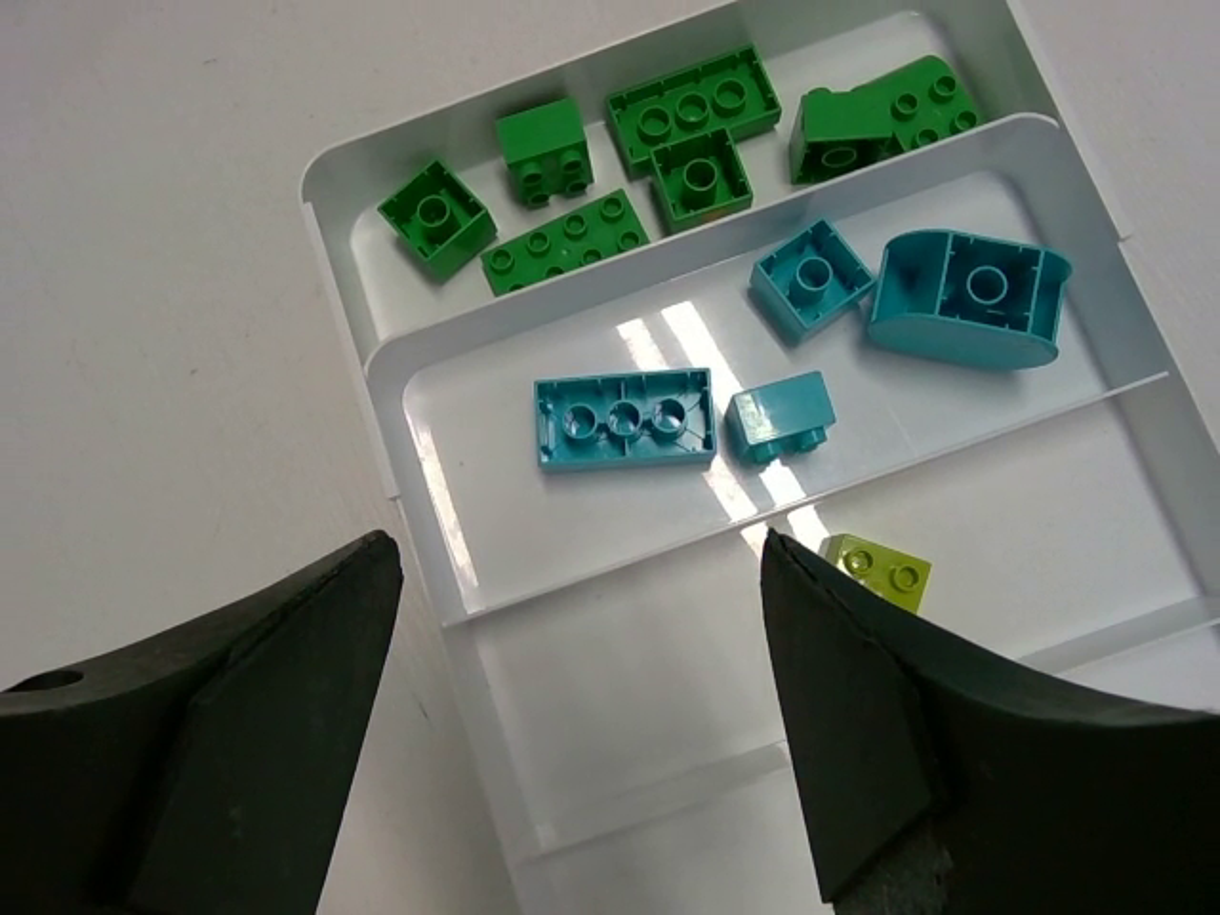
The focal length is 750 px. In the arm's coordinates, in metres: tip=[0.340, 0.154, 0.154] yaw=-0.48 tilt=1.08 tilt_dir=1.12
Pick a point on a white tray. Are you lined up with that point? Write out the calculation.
White tray: pixel (595, 595)
Where the gripper would land, going straight down: (614, 579)
Error right in the image ≈ -0.007 m
Error up in the image ≈ -0.007 m
Image right, in the arm's axes = (cos(yaw), sin(yaw)) = (cos(-0.48), sin(-0.48)) = (0.887, -0.462)
Image up, in the arm's axes = (-sin(yaw), cos(yaw)) = (0.462, 0.887)
Move = error right * image right + error up * image up = -0.007 * (0.887, -0.462) + (-0.007) * (0.462, 0.887) = (-0.009, -0.003) m
New position = tip + move = (0.340, 0.154) + (-0.009, -0.003) = (0.331, 0.151) m
Length of the move = sqrt((-0.009)^2 + (-0.003)^2) = 0.009 m
Lined up (within 0.02 m)? 0.009 < 0.02, so yes
